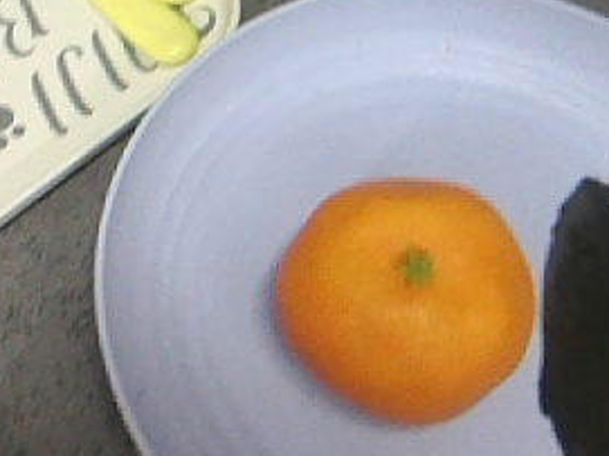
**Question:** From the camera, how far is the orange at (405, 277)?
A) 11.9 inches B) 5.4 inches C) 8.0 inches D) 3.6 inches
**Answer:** A

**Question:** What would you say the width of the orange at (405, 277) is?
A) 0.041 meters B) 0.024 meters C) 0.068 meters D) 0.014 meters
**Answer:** C

